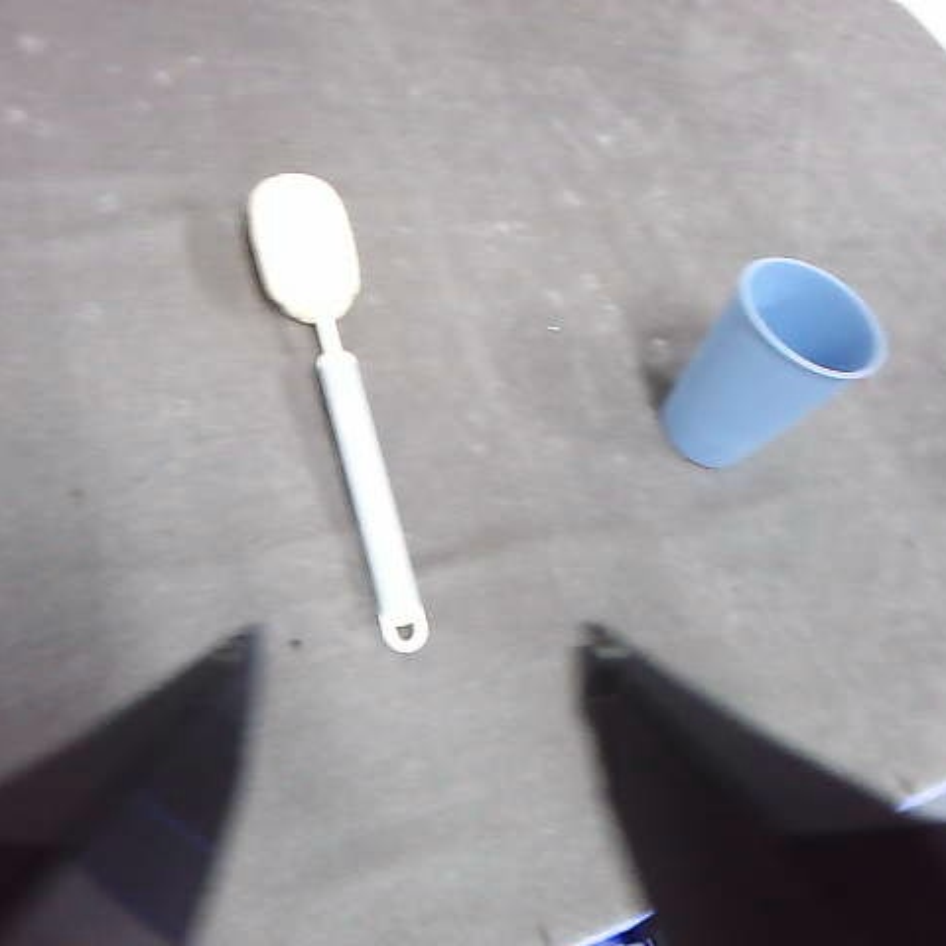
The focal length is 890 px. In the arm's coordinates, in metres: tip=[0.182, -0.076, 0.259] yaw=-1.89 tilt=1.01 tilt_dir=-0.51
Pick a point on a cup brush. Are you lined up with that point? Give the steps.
Cup brush: at (336, 391)
Where the gripper would land if lowered vertically: (229, 942)
Gap right in the picture ~ 0.022 m
Gap up in the picture ~ 0.254 m
Picture right, in the arm's axes = (cos(yaw), sin(yaw)) = (cos(-1.89), sin(-1.89)) = (-0.314, -0.949)
Picture up, in the arm's axes = (-sin(yaw), cos(yaw)) = (0.949, -0.314)
Move = gap right * picture right + gap up * picture up = 0.022 * (-0.314, -0.949) + 0.254 * (0.949, -0.314) = (0.234, -0.101) m
Target = tip + move = (0.182, -0.076) + (0.234, -0.101) = (0.416, -0.177) m
Length of the move = sqrt(0.234**2 + (-0.101)**2) = 0.255 m
Lined up (within 0.02 m)? 0.255 >= 0.02, so no
